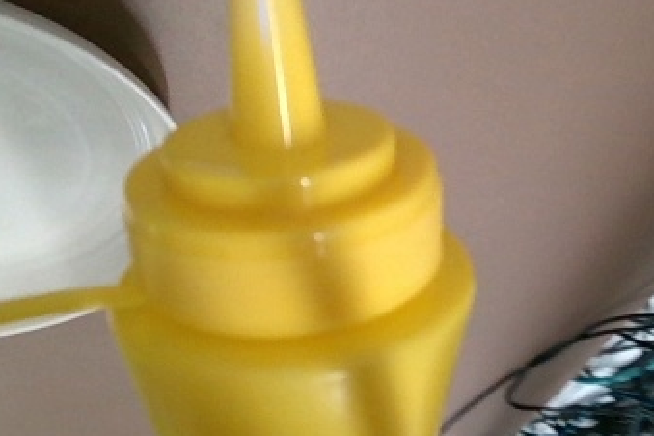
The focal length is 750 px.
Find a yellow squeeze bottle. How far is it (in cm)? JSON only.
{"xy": [299, 274], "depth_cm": 7.8}
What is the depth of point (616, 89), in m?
0.38
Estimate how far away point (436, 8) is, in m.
0.29
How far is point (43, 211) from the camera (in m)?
0.32
